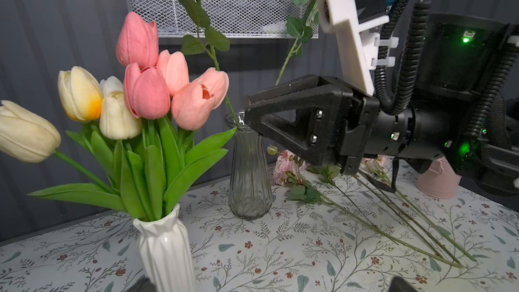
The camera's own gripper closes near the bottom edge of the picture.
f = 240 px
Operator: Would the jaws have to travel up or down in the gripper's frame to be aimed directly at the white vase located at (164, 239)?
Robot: down
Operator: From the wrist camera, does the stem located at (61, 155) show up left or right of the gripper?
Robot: left
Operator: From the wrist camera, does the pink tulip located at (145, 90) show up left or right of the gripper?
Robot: left
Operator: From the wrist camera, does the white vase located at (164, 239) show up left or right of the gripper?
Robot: left
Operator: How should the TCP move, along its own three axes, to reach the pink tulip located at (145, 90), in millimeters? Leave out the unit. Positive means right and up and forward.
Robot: [-103, 43, 137]
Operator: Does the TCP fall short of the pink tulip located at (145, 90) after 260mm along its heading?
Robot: No.
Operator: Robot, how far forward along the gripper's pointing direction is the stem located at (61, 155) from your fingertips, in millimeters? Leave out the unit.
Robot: 120
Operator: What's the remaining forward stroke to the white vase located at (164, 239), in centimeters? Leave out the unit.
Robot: 14.3
